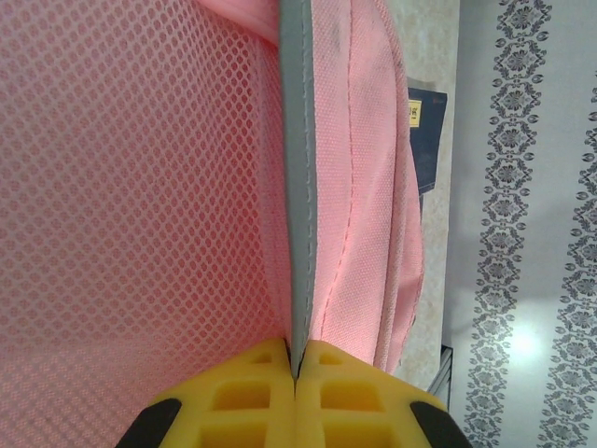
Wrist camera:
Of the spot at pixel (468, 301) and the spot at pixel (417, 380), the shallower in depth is the spot at pixel (417, 380).
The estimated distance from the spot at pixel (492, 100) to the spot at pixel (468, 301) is fifteen inches.
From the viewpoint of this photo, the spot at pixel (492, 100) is twenty-four inches away.
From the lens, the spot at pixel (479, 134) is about twenty-five inches away.
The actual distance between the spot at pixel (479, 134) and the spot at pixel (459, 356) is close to eighteen inches.
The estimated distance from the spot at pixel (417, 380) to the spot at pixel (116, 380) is twenty-four inches.
